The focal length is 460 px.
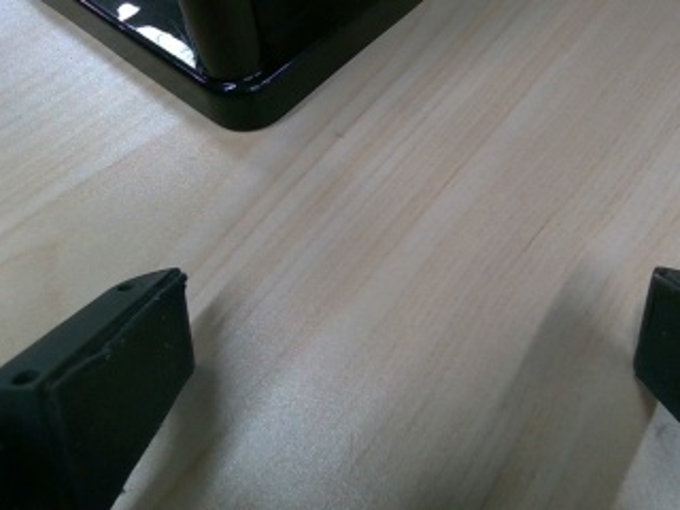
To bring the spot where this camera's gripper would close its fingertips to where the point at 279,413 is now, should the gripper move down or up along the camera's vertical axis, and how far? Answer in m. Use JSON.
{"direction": "down", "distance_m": 0.025}

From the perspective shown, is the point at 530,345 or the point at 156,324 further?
the point at 530,345

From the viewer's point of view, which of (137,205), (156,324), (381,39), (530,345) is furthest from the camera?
(381,39)

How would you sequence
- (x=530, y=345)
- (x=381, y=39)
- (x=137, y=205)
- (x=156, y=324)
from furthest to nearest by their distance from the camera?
(x=381, y=39)
(x=137, y=205)
(x=530, y=345)
(x=156, y=324)

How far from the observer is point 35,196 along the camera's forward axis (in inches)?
4.74

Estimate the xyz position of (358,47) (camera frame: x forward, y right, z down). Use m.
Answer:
(0.136, 0.006, -0.062)

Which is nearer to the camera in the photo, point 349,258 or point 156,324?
point 156,324

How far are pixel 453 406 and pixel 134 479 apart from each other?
63 millimetres

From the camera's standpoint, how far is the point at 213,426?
0.306ft

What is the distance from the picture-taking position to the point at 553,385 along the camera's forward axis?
9.3 cm

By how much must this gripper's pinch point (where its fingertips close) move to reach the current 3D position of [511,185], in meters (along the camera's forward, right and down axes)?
(0.003, 0.027, -0.024)

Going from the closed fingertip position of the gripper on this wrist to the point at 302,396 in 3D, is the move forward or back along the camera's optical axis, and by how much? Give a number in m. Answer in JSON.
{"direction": "back", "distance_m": 0.017}

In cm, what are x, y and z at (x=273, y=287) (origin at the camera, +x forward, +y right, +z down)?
(10.6, -1.5, 0.7)

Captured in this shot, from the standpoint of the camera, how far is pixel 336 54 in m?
0.131

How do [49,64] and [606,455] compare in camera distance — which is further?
[49,64]

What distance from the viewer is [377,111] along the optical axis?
0.418 feet

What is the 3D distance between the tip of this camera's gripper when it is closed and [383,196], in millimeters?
22

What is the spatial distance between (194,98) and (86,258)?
0.162 feet

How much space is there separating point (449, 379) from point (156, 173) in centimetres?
8.9

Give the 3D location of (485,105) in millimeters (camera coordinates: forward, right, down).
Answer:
(127, 41, -42)

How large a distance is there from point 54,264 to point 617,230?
13.5 cm

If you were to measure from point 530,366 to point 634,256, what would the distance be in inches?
1.53

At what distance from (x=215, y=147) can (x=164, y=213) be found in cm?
2.3

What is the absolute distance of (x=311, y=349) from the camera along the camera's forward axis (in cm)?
9.9

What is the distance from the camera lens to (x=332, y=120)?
12.7 cm

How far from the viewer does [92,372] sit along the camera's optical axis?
0.199 feet

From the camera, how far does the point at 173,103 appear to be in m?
0.132
